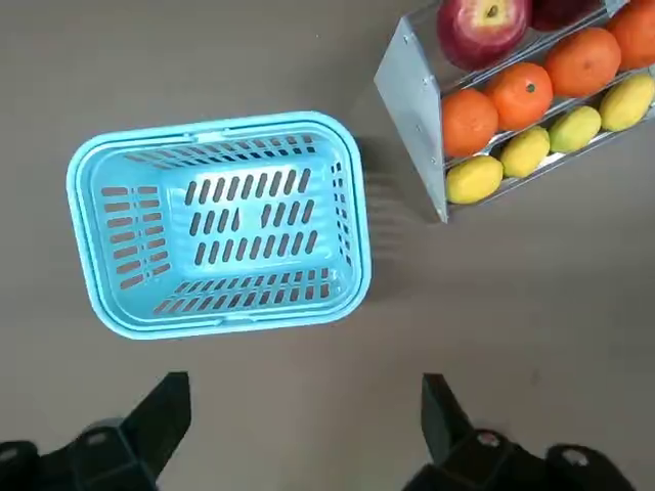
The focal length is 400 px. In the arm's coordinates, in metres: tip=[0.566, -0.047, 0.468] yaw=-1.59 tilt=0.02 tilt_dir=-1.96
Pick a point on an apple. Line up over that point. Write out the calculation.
Apple: at (478, 31)
Going straight down, the gripper lands at: (324, 243)
Offset right in the picture ≈ 0.132 m
Offset up in the picture ≈ 0.209 m
Picture right, in the arm's axes = (cos(yaw), sin(yaw)) = (cos(-1.59), sin(-1.59)) = (-0.019, -1.000)
Picture up, in the arm's axes = (-sin(yaw), cos(yaw)) = (1.000, -0.019)
Move = offset right × picture right + offset up × picture up = 0.132 × (-0.019, -1.000) + 0.209 × (1.000, -0.019) = (0.206, -0.136) m
New position = tip + move = (0.566, -0.047) + (0.206, -0.136) = (0.772, -0.183) m
Distance to move = √(0.206² + (-0.136)²) = 0.247 m
Lined up to begin with (within 0.02 m)? 0.247 ≥ 0.02, so no
